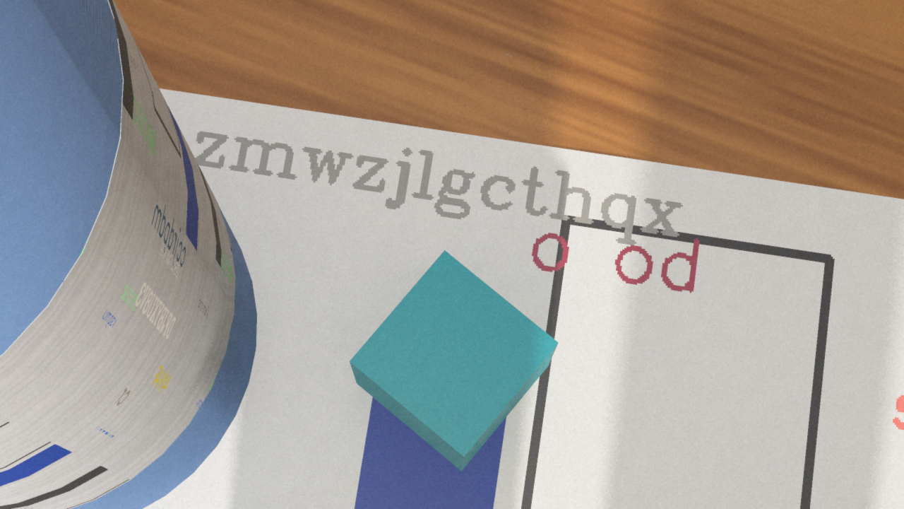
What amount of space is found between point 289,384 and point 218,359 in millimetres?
46

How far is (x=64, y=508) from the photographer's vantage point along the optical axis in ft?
0.978

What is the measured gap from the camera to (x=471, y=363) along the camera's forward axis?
31.8cm

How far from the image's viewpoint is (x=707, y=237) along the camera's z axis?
356 mm

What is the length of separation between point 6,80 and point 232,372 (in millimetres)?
176

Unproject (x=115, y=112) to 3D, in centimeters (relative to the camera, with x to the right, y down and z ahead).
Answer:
(-4.1, -1.8, 19.5)

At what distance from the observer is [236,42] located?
366 millimetres

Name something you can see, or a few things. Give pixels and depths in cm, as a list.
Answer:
- cube (453,360): 31.8 cm

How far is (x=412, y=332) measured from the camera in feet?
1.049

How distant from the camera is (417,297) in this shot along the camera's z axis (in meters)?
0.321

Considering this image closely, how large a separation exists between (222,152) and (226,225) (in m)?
0.043

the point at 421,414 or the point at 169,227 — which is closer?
the point at 169,227

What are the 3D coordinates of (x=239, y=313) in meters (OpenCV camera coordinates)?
(-0.043, 0.012, 0.318)

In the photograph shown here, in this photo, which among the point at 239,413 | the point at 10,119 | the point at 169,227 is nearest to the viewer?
the point at 10,119

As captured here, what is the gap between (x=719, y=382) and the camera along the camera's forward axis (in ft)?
1.143

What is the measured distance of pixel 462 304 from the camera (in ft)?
1.053

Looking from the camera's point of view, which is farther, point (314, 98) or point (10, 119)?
point (314, 98)

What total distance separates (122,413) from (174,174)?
1.72 inches
